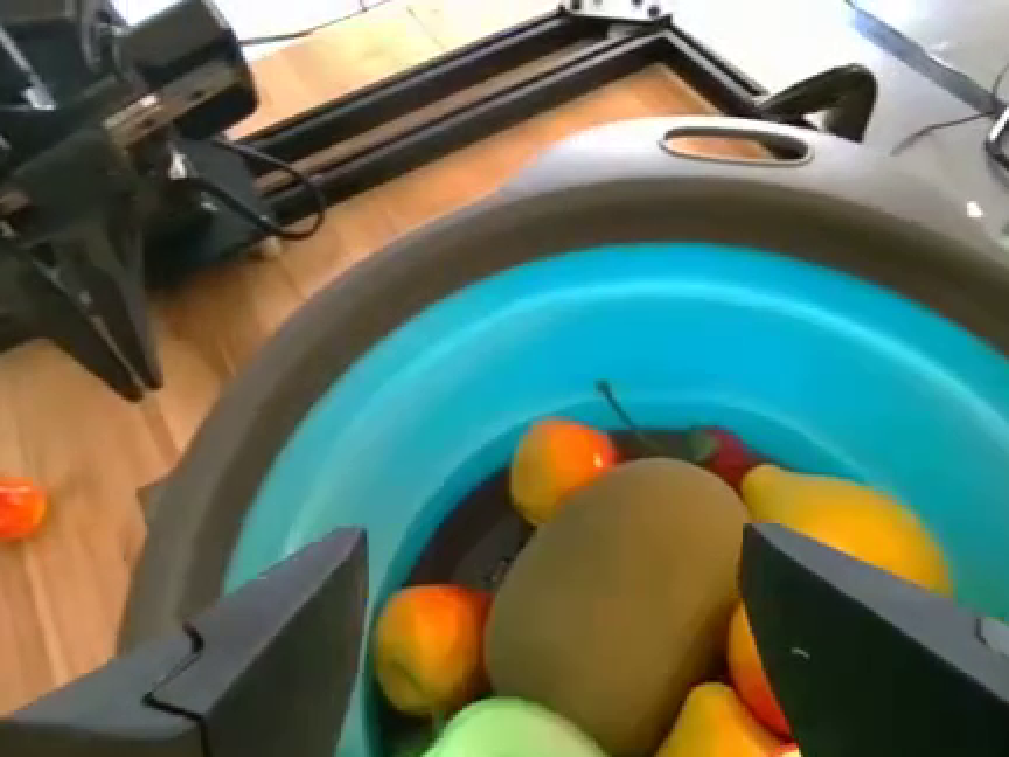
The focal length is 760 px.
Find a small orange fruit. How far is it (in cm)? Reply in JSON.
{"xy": [566, 452], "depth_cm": 19.6}
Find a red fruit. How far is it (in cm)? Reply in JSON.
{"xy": [5, 510], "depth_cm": 36.9}
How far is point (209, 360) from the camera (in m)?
0.428
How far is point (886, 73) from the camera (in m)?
1.825
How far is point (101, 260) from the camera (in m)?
0.246
